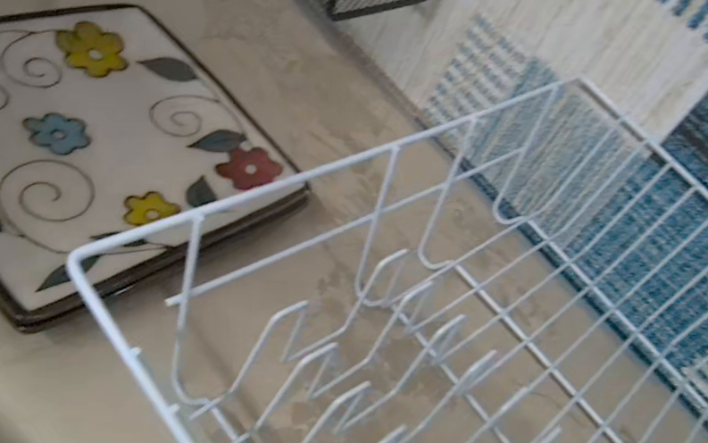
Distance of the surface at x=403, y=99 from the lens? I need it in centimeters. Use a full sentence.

The surface at x=403, y=99 appears at a camera distance of 66.6 centimeters.

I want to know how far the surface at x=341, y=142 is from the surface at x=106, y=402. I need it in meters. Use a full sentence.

The surface at x=106, y=402 lies at a distance from the surface at x=341, y=142 of about 0.315 meters.

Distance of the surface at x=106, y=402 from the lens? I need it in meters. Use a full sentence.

The surface at x=106, y=402 is at a depth of 0.324 meters.

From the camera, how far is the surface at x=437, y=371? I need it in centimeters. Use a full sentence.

In camera coordinates, the surface at x=437, y=371 has a depth of 42.8 centimeters.

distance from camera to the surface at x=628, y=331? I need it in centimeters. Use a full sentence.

The estimated depth of the surface at x=628, y=331 from the camera is 54.1 centimeters.

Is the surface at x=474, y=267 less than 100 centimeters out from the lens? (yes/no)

yes

